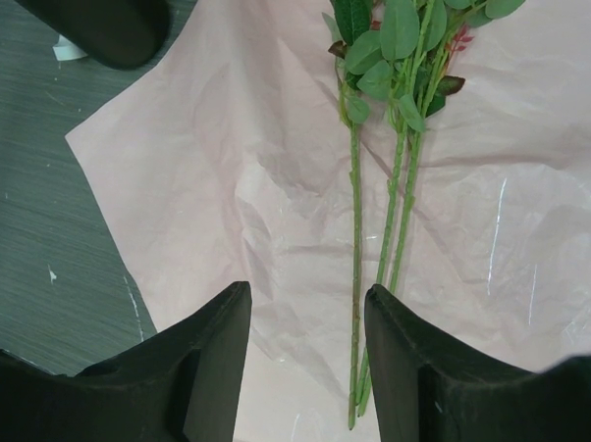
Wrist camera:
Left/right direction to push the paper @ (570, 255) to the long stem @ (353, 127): left.
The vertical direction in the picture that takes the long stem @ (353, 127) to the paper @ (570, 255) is down.
